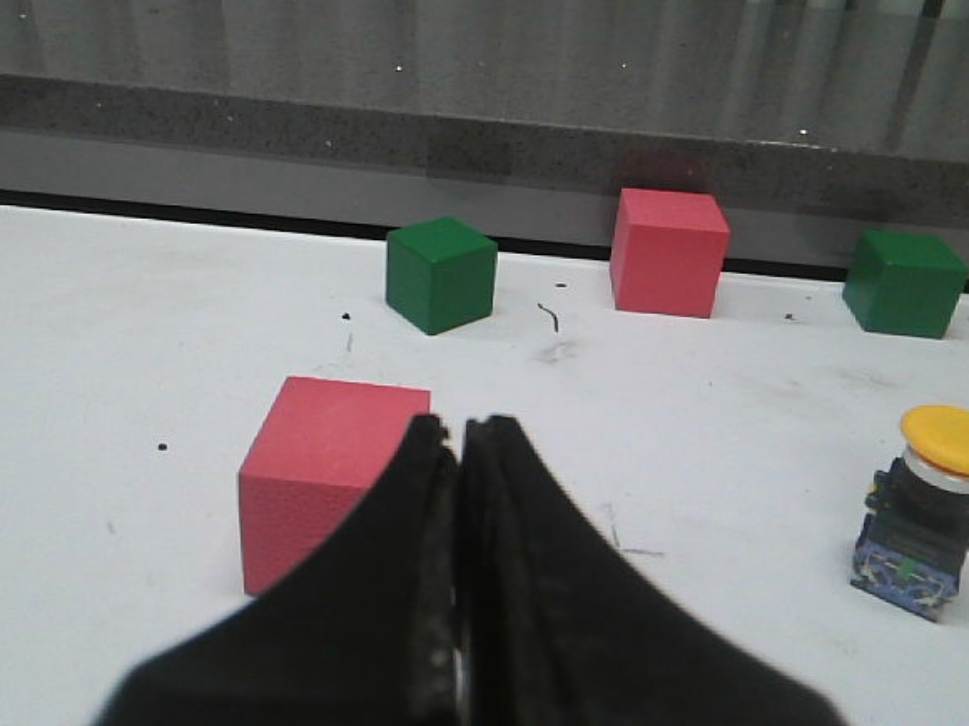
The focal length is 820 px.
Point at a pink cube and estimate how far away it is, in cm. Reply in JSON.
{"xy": [669, 246], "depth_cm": 49.5}
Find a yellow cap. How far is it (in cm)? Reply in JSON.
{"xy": [951, 438], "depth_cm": 31.0}
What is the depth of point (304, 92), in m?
0.570
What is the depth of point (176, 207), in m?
0.600
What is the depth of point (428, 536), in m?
0.083
